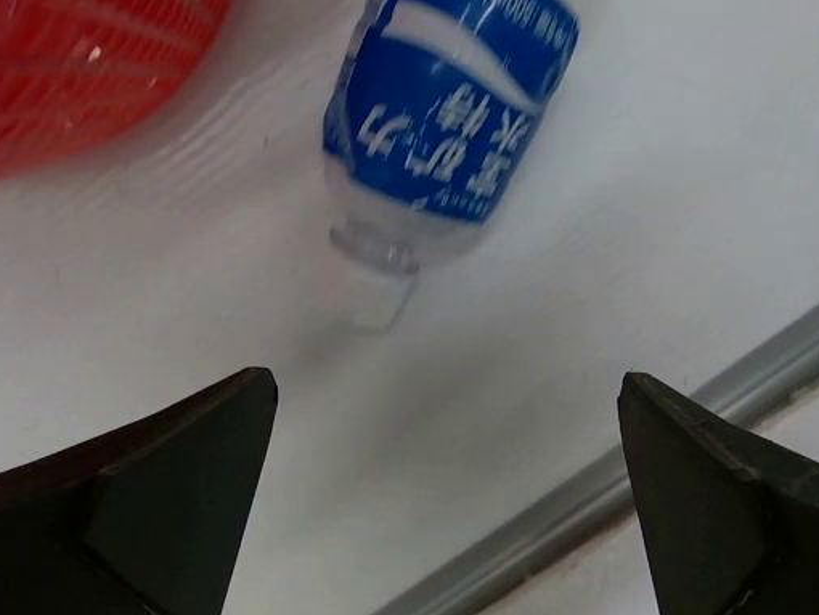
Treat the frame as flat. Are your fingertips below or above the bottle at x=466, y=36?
Below.

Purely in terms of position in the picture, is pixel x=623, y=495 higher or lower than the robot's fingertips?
Lower.

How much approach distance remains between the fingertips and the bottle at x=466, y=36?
7.9 centimeters.

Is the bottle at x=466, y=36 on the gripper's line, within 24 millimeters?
No.

